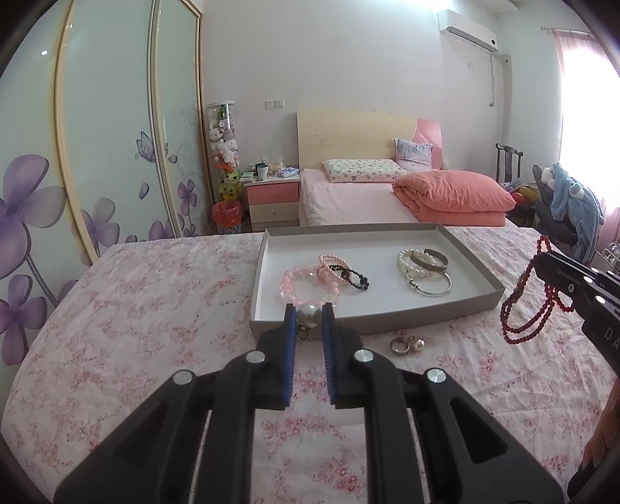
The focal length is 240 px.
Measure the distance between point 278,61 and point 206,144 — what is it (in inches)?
40.60

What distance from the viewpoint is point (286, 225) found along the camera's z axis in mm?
2057

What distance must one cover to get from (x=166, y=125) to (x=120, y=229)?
0.81 m

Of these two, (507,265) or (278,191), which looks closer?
(507,265)

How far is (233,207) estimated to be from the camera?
1.85 metres

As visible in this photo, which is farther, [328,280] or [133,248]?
[133,248]

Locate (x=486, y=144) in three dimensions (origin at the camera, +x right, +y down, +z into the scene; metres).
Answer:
(2.171, -1.339, 2.089)

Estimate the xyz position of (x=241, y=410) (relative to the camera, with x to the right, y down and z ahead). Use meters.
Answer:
(-0.017, 0.040, 0.049)

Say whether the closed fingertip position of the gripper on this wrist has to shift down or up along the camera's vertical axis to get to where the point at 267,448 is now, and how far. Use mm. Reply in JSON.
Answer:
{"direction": "down", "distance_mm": 120}

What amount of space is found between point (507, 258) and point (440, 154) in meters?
2.18

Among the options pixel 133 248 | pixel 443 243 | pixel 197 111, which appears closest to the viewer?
pixel 443 243

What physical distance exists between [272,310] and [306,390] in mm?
111

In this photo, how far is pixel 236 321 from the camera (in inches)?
10.32

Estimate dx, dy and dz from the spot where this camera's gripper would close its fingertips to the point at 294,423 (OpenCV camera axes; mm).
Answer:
(-12, 106, 31)

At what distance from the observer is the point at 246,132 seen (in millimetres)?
1931

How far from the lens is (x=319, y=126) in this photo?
6.256ft

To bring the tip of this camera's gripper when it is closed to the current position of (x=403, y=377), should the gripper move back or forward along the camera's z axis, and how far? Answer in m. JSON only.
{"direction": "back", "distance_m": 0.066}

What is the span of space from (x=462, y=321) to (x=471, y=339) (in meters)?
0.03

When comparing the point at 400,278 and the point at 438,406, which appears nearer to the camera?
the point at 438,406

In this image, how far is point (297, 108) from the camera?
186.4cm

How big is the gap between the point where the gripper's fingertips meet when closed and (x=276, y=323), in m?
0.10

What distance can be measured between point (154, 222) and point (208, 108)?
1.19 metres

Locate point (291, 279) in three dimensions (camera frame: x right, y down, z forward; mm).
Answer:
(-23, 35, 320)

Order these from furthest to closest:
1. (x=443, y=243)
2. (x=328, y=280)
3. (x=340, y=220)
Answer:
(x=340, y=220) > (x=443, y=243) > (x=328, y=280)

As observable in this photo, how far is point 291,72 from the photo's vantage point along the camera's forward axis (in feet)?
5.50

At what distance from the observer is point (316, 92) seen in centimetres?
179.8

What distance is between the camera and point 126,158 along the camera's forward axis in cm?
87.0
